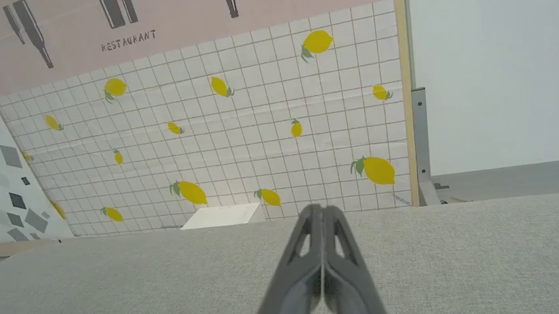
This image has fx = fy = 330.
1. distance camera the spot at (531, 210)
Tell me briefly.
Somewhere near 33.4 centimeters.
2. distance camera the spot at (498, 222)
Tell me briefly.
Somewhere near 32.5 centimeters.
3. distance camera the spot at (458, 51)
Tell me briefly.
Somewhere near 88.8 centimeters.
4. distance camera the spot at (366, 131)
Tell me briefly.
Somewhere near 85.5 centimeters.
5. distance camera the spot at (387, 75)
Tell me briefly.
Somewhere near 79.4 centimeters.
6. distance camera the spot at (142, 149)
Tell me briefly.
Somewhere near 106.6 centimeters.
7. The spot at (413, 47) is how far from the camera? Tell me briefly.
91.5 centimeters or so.
